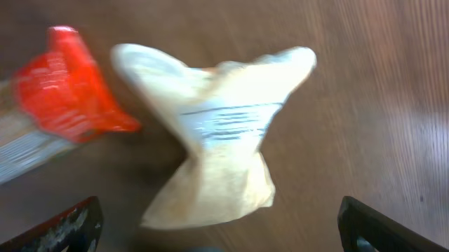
Input: Relative to the red-ended packet at (59, 108), does the gripper go away from or toward it when sliding slightly left in the camera's view?
1. away from 2. toward
Output: 2
Input: Someone who gets it right says the red-ended packet at (59, 108) is on which side of the gripper in the camera view, left or right?
1. right 2. left
Output: 2
